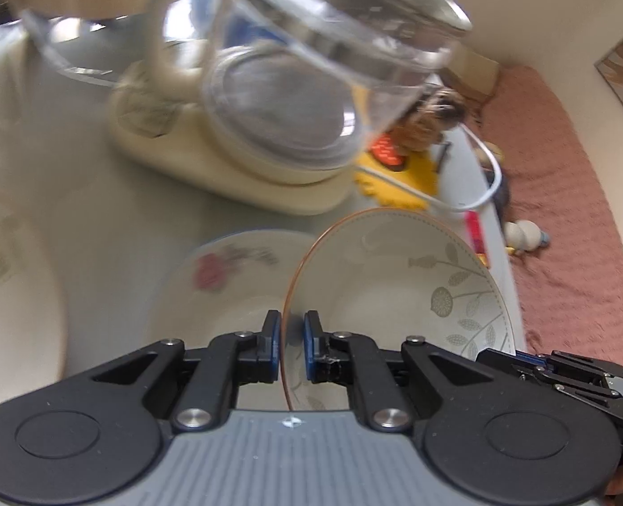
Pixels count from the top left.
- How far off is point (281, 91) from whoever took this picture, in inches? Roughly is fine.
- About 10 in.
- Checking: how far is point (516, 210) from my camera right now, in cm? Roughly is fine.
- About 130 cm.
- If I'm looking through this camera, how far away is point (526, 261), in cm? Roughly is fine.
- About 120 cm.
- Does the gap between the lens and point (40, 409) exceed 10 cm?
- No.
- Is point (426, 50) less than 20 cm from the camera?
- Yes.
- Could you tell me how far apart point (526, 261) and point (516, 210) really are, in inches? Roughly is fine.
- About 10 in.
